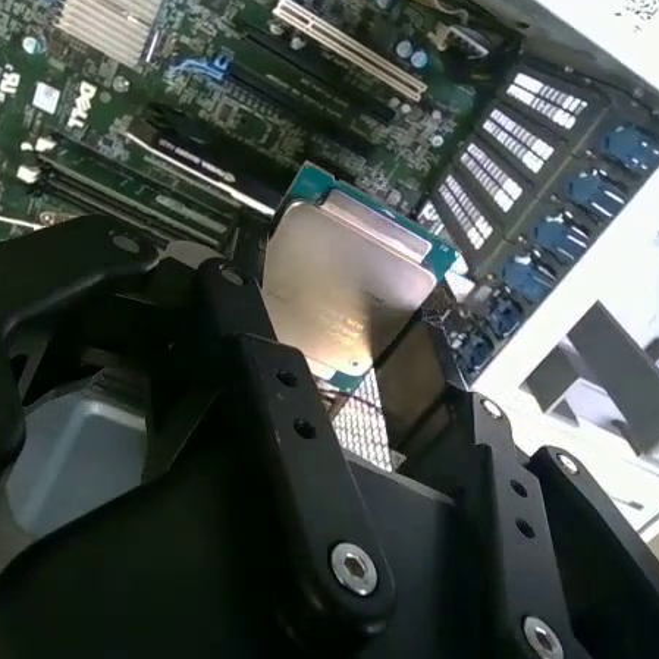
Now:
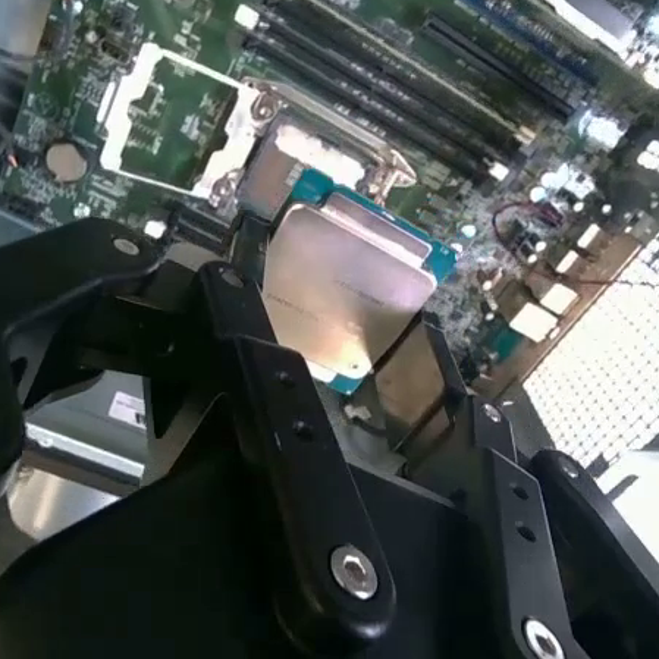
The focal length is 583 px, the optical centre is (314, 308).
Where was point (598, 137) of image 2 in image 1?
hidden
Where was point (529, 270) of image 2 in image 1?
hidden
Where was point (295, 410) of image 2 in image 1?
on the gripper
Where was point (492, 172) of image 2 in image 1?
hidden
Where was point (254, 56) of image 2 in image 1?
[48, 196]
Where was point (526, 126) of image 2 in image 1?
hidden
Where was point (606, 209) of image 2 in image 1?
hidden
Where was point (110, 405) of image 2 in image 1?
out of view
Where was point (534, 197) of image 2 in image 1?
hidden
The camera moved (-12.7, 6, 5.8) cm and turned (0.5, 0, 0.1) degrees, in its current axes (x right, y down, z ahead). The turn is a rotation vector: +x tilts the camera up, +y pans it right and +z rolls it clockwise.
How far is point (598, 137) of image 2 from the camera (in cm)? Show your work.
Same point in image 1: hidden, so can't triangulate
Depth ≈ 30.5 cm
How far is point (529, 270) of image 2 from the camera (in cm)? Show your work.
Same point in image 1: hidden, so can't triangulate
Depth ≈ 33.9 cm
